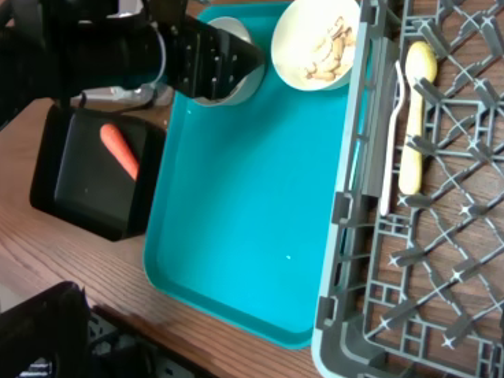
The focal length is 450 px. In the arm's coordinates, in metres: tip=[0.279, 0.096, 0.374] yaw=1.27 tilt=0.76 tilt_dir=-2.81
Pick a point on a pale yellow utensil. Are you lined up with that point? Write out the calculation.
Pale yellow utensil: at (422, 66)
Where the gripper would land, going straight down: (492, 239)
Gap right in the image ≈ -0.052 m
Gap up in the image ≈ 0.168 m
Image right, in the arm's axes = (cos(yaw), sin(yaw)) = (cos(1.27), sin(1.27)) = (0.296, 0.955)
Image up, in the arm's axes = (-sin(yaw), cos(yaw)) = (-0.955, 0.296)
Move = gap right × image right + gap up × image up = -0.052 × (0.296, 0.955) + 0.168 × (-0.955, 0.296) = (-0.176, 0.000) m
New position = tip + move = (0.279, 0.096) + (-0.176, 0.000) = (0.103, 0.096) m
Distance to move = √((-0.176)² + 0.000²) = 0.176 m
Lined up (within 0.02 m)? 0.176 ≥ 0.02, so no
